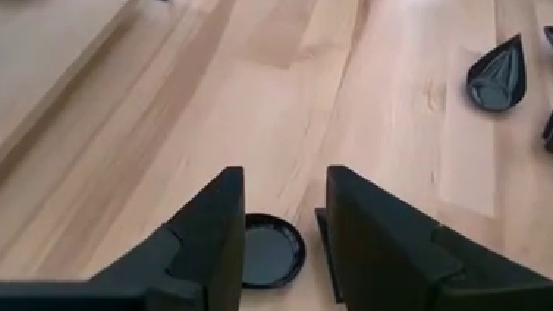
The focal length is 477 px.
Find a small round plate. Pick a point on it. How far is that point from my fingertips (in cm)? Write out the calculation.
Where the fingertips would meet: pixel (290, 192), depth ≈ 11.0 cm
Small round plate: pixel (272, 251), depth ≈ 29.8 cm
Forward = object depth − fingertip depth = 29.8 − 11.0 = 18.8 cm
Right of the fingertips ≈ 0.6 cm
Down from the fingertips ≈ 7.1 cm
Total distance = √(forward² + right² + down²) = √(18.8² + 0.6² + 7.1²) = 20.1 cm
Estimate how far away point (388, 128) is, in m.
0.39
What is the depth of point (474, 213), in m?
0.34
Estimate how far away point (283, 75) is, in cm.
42.1
